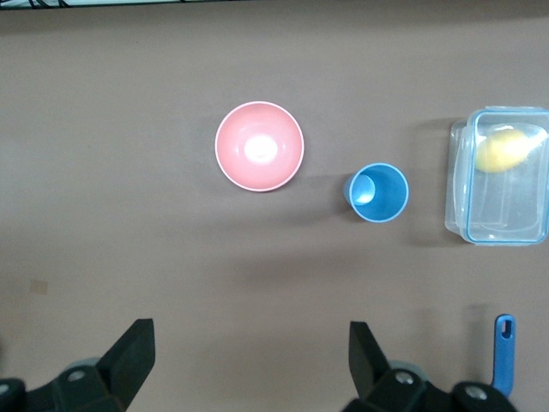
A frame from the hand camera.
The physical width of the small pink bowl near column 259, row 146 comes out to 13.6 cm.
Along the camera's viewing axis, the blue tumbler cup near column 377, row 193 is 55.3 cm out.
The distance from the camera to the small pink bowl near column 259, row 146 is 54.7 cm.
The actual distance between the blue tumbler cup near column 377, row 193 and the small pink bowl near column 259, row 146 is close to 21.1 cm.
